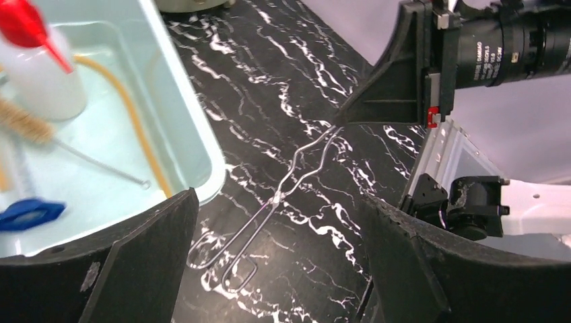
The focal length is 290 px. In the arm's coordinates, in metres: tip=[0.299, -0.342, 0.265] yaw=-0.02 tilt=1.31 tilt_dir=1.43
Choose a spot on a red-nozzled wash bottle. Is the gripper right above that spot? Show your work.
Red-nozzled wash bottle: at (36, 57)
Where the gripper would land: (194, 250)
Error right in the picture: about -0.171 m
Error up in the picture: about 0.144 m
Picture right, in the arm's axes = (cos(yaw), sin(yaw)) = (cos(-0.02), sin(-0.02)) = (1.000, -0.020)
Picture up, in the arm's axes = (-sin(yaw), cos(yaw)) = (0.020, 1.000)
Move = error right * picture right + error up * picture up = -0.171 * (1.000, -0.020) + 0.144 * (0.020, 1.000) = (-0.168, 0.147) m
Target = tip + move = (0.299, -0.342) + (-0.168, 0.147) = (0.131, -0.195) m
Length of the move = sqrt((-0.168)^2 + 0.147^2) = 0.223 m
Lined up (within 0.02 m)? 0.223 >= 0.02, so no
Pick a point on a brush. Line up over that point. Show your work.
Brush: at (28, 126)
Where the gripper would land: (194, 250)
Error right in the picture: about -0.187 m
Error up in the picture: about 0.111 m
Picture right, in the arm's axes = (cos(yaw), sin(yaw)) = (cos(-0.02), sin(-0.02)) = (1.000, -0.020)
Picture up, in the arm's axes = (-sin(yaw), cos(yaw)) = (0.020, 1.000)
Move = error right * picture right + error up * picture up = -0.187 * (1.000, -0.020) + 0.111 * (0.020, 1.000) = (-0.185, 0.115) m
Target = tip + move = (0.299, -0.342) + (-0.185, 0.115) = (0.114, -0.227) m
Length of the move = sqrt((-0.185)^2 + 0.115^2) = 0.218 m
Already lined up (within 0.02 m)? 0.218 >= 0.02, so no
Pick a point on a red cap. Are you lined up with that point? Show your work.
Red cap: at (22, 28)
Where the gripper would land: (194, 250)
Error right in the picture: about -0.174 m
Error up in the picture: about 0.147 m
Picture right, in the arm's axes = (cos(yaw), sin(yaw)) = (cos(-0.02), sin(-0.02)) = (1.000, -0.020)
Picture up, in the arm's axes = (-sin(yaw), cos(yaw)) = (0.020, 1.000)
Move = error right * picture right + error up * picture up = -0.174 * (1.000, -0.020) + 0.147 * (0.020, 1.000) = (-0.171, 0.150) m
Target = tip + move = (0.299, -0.342) + (-0.171, 0.150) = (0.128, -0.192) m
Length of the move = sqrt((-0.171)^2 + 0.150^2) = 0.227 m
Lined up (within 0.02 m)? 0.227 >= 0.02, so no
